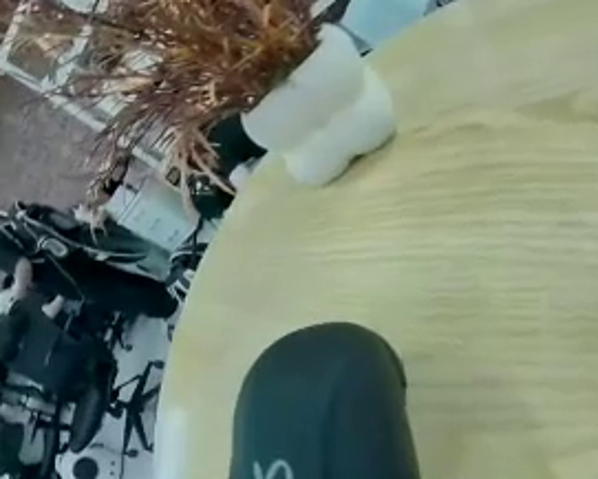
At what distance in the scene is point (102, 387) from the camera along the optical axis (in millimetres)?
1632

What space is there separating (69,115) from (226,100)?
3196 mm

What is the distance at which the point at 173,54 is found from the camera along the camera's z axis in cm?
17.4

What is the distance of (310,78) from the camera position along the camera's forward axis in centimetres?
20.4

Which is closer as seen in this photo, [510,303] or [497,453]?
[497,453]

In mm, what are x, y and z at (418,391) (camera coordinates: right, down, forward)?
(49, 61, 121)

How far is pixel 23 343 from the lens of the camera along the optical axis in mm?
1594

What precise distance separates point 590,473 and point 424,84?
271mm

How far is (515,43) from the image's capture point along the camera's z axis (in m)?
0.206

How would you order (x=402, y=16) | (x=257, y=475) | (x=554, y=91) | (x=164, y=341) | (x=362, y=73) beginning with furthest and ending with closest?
(x=164, y=341) > (x=402, y=16) > (x=362, y=73) > (x=554, y=91) > (x=257, y=475)

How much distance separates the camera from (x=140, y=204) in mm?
2620

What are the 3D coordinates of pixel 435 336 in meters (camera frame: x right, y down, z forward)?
(0.059, 0.040, 0.130)

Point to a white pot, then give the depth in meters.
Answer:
[321,118], 0.222 meters

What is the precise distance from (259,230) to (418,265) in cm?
18.3

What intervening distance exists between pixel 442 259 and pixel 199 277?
0.284 metres

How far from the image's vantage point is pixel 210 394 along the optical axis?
23.3cm

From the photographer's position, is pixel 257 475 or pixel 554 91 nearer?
pixel 257 475

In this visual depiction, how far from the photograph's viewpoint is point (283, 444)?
82 mm
